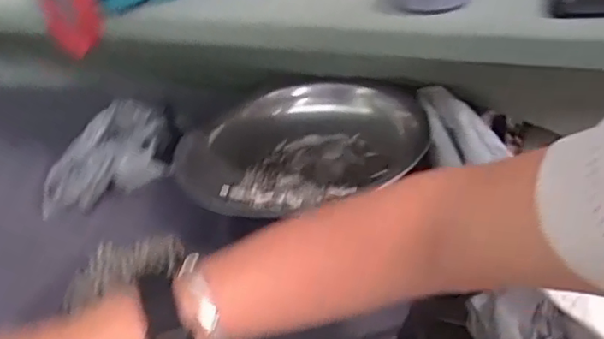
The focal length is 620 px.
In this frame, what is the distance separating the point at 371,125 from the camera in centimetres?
69.8

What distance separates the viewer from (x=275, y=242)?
0.379 m

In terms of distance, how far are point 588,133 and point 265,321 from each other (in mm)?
213

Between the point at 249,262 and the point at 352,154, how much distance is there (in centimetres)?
34.0

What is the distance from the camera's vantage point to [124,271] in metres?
0.542

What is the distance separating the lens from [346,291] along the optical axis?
377 millimetres

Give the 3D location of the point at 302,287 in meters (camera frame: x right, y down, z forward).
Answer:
(0.001, 0.071, 0.375)

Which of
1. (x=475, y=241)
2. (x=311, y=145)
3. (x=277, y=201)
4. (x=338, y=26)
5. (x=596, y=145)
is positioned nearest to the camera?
(x=596, y=145)

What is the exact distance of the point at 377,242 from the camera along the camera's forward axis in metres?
0.364

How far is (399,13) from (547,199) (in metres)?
0.293

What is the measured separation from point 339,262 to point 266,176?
31.6 centimetres

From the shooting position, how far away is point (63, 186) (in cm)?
70.1

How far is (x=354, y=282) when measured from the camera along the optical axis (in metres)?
0.375

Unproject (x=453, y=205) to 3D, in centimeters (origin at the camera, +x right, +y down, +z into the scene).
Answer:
(8.7, 2.1, 34.9)

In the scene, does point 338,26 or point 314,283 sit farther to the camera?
point 338,26

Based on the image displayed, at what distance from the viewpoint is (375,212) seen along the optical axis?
364 mm

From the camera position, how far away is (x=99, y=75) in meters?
0.878

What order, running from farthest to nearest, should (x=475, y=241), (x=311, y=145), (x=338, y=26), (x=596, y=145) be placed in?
(x=311, y=145) → (x=338, y=26) → (x=475, y=241) → (x=596, y=145)

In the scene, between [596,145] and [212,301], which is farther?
[212,301]

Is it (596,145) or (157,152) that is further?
(157,152)

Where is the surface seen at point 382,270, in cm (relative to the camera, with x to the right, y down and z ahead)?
(4.9, 6.1, 37.1)

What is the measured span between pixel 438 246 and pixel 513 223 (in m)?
0.046
